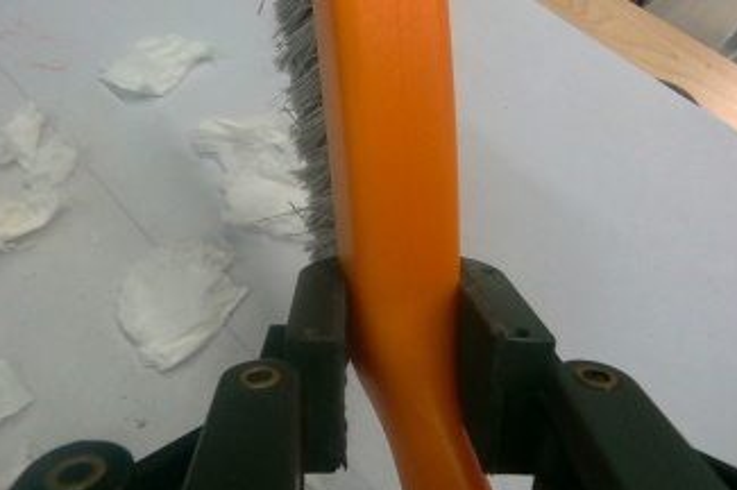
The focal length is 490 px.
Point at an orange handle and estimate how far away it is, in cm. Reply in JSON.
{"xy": [382, 39], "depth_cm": 8.1}
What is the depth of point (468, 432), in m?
0.09
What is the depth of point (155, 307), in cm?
20.3
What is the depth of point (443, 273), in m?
0.09
